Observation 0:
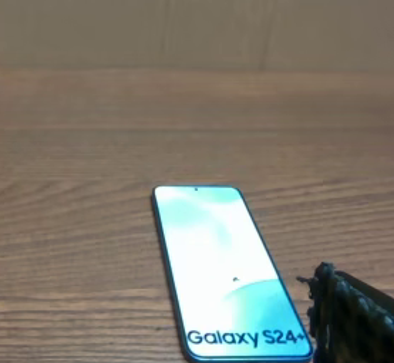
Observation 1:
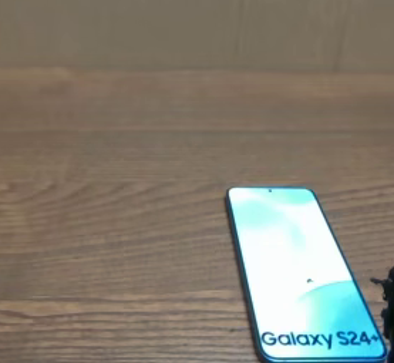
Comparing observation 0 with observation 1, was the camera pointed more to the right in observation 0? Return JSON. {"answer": "yes"}
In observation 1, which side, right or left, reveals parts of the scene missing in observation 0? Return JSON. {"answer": "left"}
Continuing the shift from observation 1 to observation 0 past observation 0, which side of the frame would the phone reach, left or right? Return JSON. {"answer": "left"}
